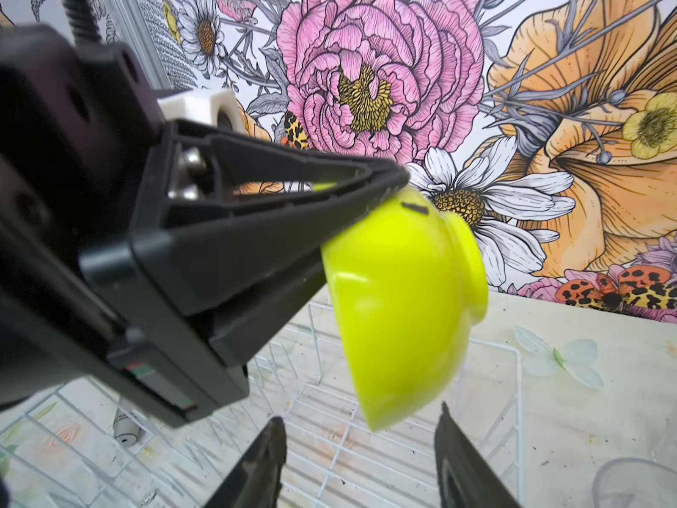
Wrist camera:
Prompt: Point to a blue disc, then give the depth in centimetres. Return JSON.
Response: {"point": null, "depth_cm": null}

Prompt: The bowl at (400, 316) closer than 8 cm to the fingertips? Return JSON.
Response: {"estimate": true}

